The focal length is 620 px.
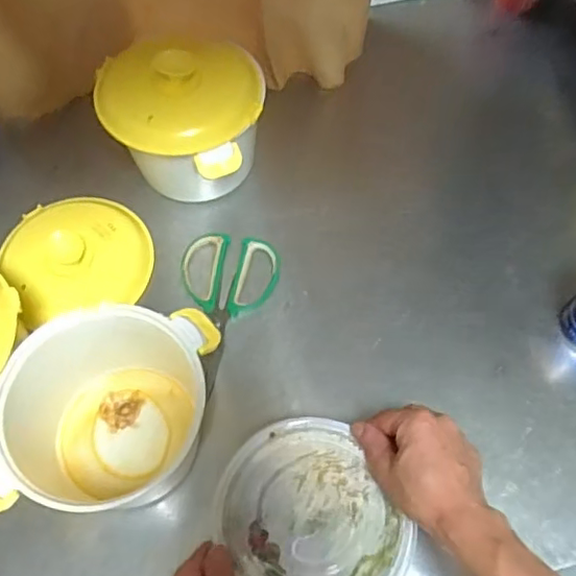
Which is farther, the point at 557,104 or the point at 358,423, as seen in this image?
the point at 557,104

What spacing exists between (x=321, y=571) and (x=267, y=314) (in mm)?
270

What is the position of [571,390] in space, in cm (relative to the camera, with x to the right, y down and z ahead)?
(28.9, 10.5, 63.0)

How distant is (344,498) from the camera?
527mm

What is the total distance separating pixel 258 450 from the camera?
0.548 metres

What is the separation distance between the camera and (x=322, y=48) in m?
0.775

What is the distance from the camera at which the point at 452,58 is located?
0.913 metres

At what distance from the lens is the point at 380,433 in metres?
0.528

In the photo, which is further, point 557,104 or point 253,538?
point 557,104

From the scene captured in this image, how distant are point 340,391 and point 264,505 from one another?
6.04 inches

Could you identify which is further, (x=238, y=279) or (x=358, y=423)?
(x=238, y=279)

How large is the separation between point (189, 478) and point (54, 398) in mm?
149

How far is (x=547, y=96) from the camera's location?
0.851 metres

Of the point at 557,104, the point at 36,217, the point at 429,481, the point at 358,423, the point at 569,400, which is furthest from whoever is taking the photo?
the point at 557,104

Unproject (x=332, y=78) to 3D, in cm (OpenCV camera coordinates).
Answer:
(5.9, -27.8, 81.9)

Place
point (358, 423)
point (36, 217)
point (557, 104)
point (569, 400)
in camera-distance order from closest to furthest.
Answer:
point (358, 423), point (569, 400), point (36, 217), point (557, 104)

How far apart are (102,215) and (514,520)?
0.534m

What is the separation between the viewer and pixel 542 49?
2.860 feet

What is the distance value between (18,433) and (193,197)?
1.123 feet

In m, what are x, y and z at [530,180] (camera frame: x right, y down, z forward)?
(0.331, -0.147, 0.842)

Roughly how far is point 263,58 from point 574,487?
0.608m

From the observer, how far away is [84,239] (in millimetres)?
686

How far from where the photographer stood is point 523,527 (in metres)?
0.575
